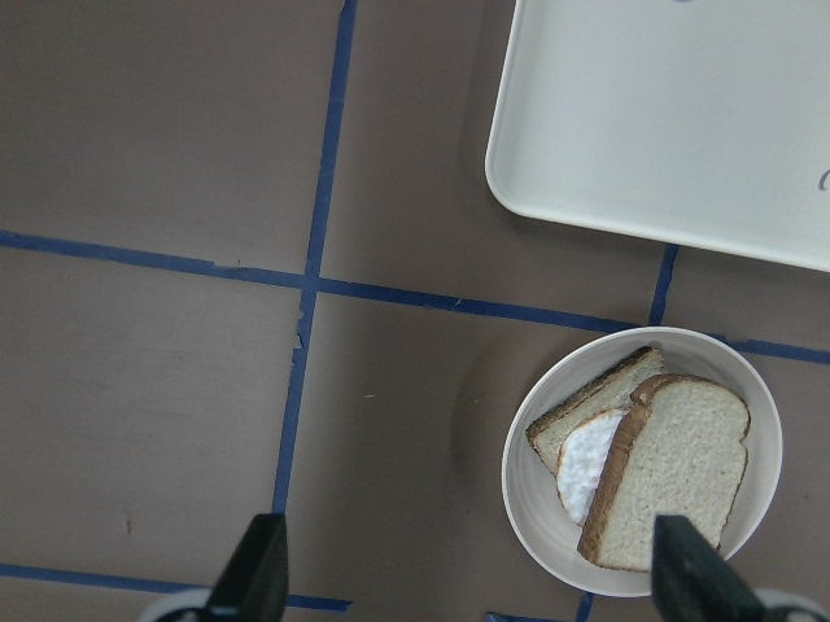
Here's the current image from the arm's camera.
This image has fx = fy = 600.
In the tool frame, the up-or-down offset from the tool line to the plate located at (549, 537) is 4.9 inches down.
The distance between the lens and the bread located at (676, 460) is 15.0 inches.
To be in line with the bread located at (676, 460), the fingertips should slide 6.0 inches right.
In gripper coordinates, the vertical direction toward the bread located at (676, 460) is down.
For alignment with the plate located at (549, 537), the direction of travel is right.
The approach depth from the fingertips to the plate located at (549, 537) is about 9.6 inches.
